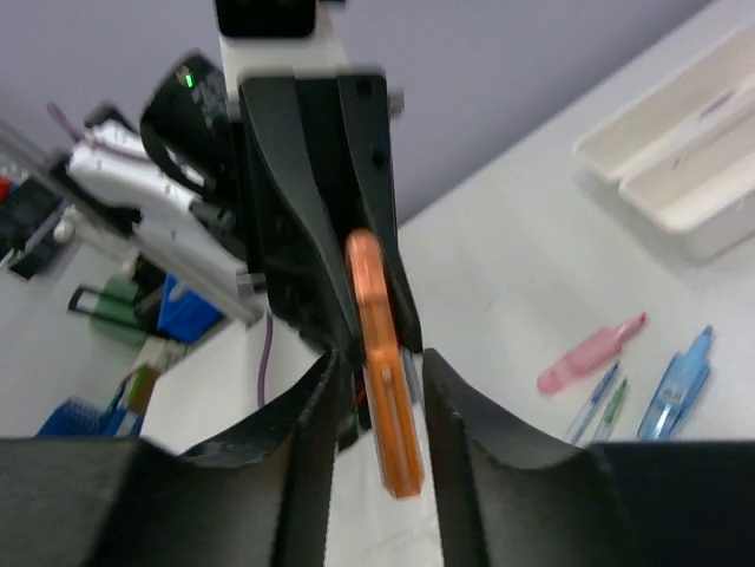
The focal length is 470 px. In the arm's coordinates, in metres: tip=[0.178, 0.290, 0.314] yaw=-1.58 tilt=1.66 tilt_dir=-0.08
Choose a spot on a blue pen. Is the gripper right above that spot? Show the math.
Blue pen: pixel (688, 371)
Where the gripper would land: (382, 346)
Offset right in the picture: about 0.083 m
Offset up in the picture: about 0.123 m, after correcting for the viewing angle (in raw pixels, the point is below the landing spot)
Picture right, in the arm's axes = (cos(yaw), sin(yaw)) = (cos(-1.58), sin(-1.58)) = (-0.009, -1.000)
Picture up, in the arm's axes = (-sin(yaw), cos(yaw)) = (1.000, -0.009)
Move = offset right * picture right + offset up * picture up = 0.083 * (-0.009, -1.000) + 0.123 * (1.000, -0.009) = (0.122, -0.084) m
Goal = tip + move = (0.178, 0.290) + (0.122, -0.084) = (0.300, 0.206) m
Distance to move = sqrt(0.122^2 + (-0.084)^2) = 0.148 m
Lined up (within 0.02 m)? 0.148 >= 0.02, so no
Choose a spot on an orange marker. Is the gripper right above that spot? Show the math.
Orange marker: pixel (392, 416)
Where the gripper would land: (382, 346)
Offset right in the picture: about -0.003 m
Offset up in the picture: about -0.021 m
Picture right, in the arm's axes = (cos(yaw), sin(yaw)) = (cos(-1.58), sin(-1.58)) = (-0.009, -1.000)
Picture up, in the arm's axes = (-sin(yaw), cos(yaw)) = (1.000, -0.009)
Move = offset right * picture right + offset up * picture up = -0.003 * (-0.009, -1.000) + (-0.021) * (1.000, -0.009) = (-0.021, 0.003) m
Goal = tip + move = (0.178, 0.290) + (-0.021, 0.003) = (0.157, 0.293) m
Distance to move = sqrt((-0.021)^2 + 0.003^2) = 0.021 m
Lined up (within 0.02 m)? 0.021 >= 0.02, so no
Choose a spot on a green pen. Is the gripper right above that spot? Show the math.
Green pen: pixel (611, 412)
Where the gripper would land: (382, 346)
Offset right in the picture: about 0.016 m
Offset up in the picture: about 0.114 m, after correcting for the viewing angle (in raw pixels, the point is below the landing spot)
Picture right, in the arm's axes = (cos(yaw), sin(yaw)) = (cos(-1.58), sin(-1.58)) = (-0.009, -1.000)
Picture up, in the arm's axes = (-sin(yaw), cos(yaw)) = (1.000, -0.009)
Move = offset right * picture right + offset up * picture up = 0.016 * (-0.009, -1.000) + 0.114 * (1.000, -0.009) = (0.114, -0.017) m
Goal = tip + move = (0.178, 0.290) + (0.114, -0.017) = (0.292, 0.273) m
Distance to move = sqrt(0.114^2 + (-0.017)^2) = 0.115 m
Lined up (within 0.02 m)? 0.115 >= 0.02, so no
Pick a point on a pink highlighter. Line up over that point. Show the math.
Pink highlighter: pixel (604, 345)
Where the gripper would land: (382, 346)
Offset right in the picture: about 0.032 m
Offset up in the picture: about 0.174 m
Picture right, in the arm's axes = (cos(yaw), sin(yaw)) = (cos(-1.58), sin(-1.58)) = (-0.009, -1.000)
Picture up, in the arm's axes = (-sin(yaw), cos(yaw)) = (1.000, -0.009)
Move = offset right * picture right + offset up * picture up = 0.032 * (-0.009, -1.000) + 0.174 * (1.000, -0.009) = (0.174, -0.034) m
Goal = tip + move = (0.178, 0.290) + (0.174, -0.034) = (0.352, 0.256) m
Distance to move = sqrt(0.174^2 + (-0.034)^2) = 0.177 m
Lined up to begin with (within 0.02 m)? 0.177 >= 0.02, so no
